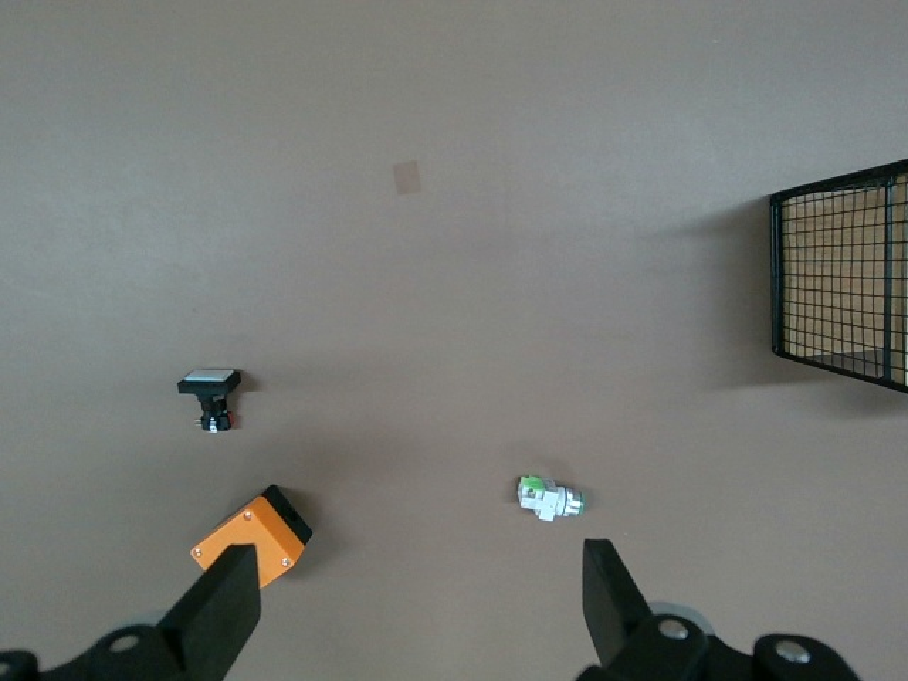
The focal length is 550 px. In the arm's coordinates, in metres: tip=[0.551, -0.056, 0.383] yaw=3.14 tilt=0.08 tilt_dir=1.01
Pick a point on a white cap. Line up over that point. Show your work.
White cap: at (209, 390)
Spot straight below the gripper: (464, 348)
Gap right in the picture ≈ -0.244 m
Gap up in the picture ≈ -0.030 m
Picture right, in the arm's axes = (cos(yaw), sin(yaw)) = (cos(3.14), sin(3.14)) = (-1.000, 0.002)
Picture up, in the arm's axes = (-sin(yaw), cos(yaw)) = (-0.002, -1.000)
Move = gap right × picture right + gap up × picture up = -0.244 × (-1.000, 0.002) + (-0.030) × (-0.002, -1.000) = (0.244, 0.030) m
Goal = tip + move = (0.551, -0.056) + (0.244, 0.030) = (0.795, -0.026) m
Distance to move = √(0.244² + 0.030²) = 0.246 m
Lined up already (within 0.02 m)? 0.246 ≥ 0.02, so no
